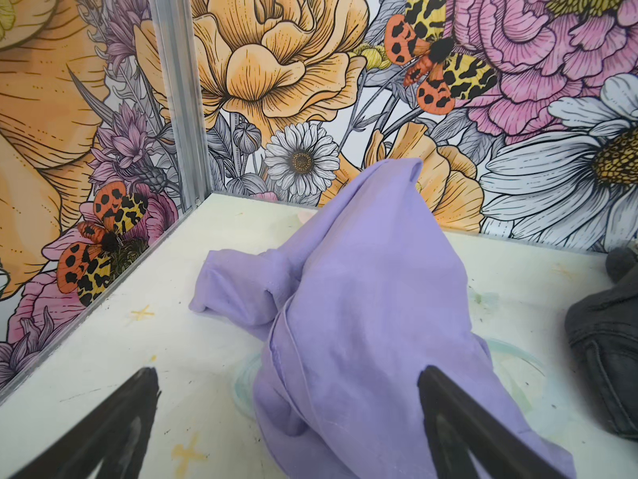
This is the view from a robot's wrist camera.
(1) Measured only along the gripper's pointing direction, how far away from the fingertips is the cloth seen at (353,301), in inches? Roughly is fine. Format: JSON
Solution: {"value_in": 3}
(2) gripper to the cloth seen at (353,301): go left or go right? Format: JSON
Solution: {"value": "right"}
